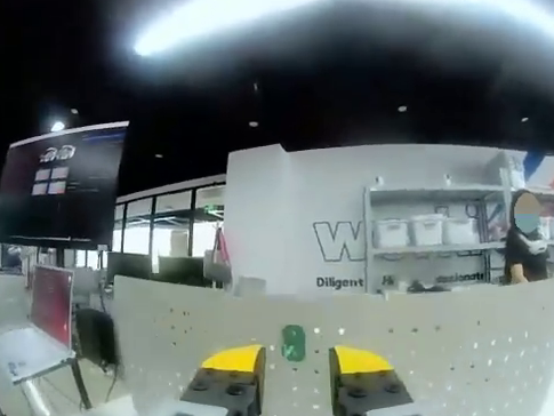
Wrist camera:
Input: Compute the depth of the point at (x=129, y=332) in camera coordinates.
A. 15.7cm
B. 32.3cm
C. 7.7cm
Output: B. 32.3cm
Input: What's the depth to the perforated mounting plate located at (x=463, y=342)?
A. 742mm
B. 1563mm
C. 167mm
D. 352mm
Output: C. 167mm
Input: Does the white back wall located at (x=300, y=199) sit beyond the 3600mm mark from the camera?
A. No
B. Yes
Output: A. No
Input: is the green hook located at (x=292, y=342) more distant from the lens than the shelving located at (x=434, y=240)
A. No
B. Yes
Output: A. No
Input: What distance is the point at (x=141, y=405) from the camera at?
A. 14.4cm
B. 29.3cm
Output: B. 29.3cm
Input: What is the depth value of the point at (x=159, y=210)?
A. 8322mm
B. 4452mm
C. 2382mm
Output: B. 4452mm
